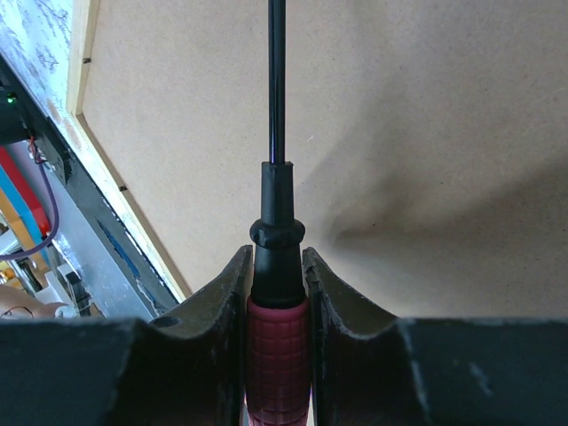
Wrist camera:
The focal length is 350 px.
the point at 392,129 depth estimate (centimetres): 10.8
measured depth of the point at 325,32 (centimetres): 10.9
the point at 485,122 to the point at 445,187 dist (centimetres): 2.2
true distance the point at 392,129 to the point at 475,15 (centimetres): 3.5
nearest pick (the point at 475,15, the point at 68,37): point at 475,15
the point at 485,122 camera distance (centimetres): 8.9
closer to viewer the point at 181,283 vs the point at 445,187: point at 445,187
